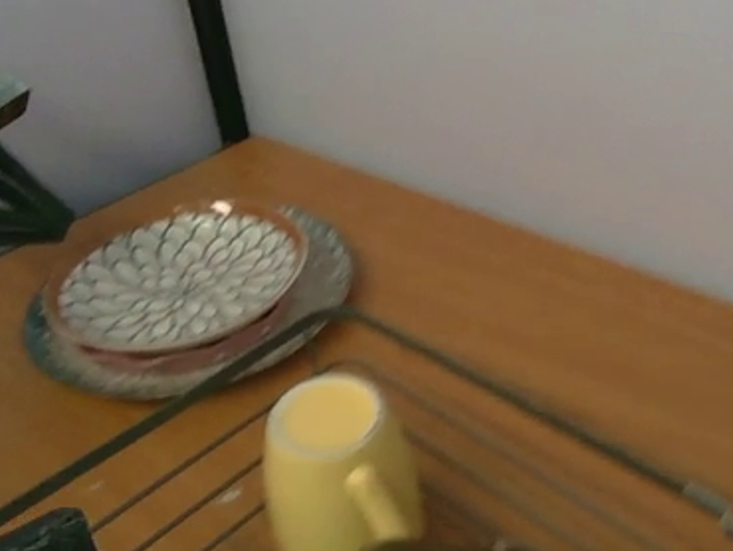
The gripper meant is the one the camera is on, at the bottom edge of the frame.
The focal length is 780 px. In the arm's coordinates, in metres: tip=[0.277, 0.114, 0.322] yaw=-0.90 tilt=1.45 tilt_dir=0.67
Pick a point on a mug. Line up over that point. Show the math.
Mug: pixel (339, 464)
Spot straight below the gripper: below the image
Gap right in the image ≈ -0.068 m
Gap up in the image ≈ 0.193 m
Image right, in the arm's axes = (cos(yaw), sin(yaw)) = (cos(-0.90), sin(-0.90)) = (0.622, -0.783)
Image up, in the arm's axes = (-sin(yaw), cos(yaw)) = (0.783, 0.622)
Move = gap right × image right + gap up × image up = -0.068 × (0.622, -0.783) + 0.193 × (0.783, 0.622) = (0.109, 0.173) m
Target = tip + move = (0.277, 0.114) + (0.109, 0.173) = (0.386, 0.287) m
Distance to move = √(0.109² + 0.173²) = 0.204 m
Lined up before moving (within 0.02 m)? 0.204 ≥ 0.02, so no
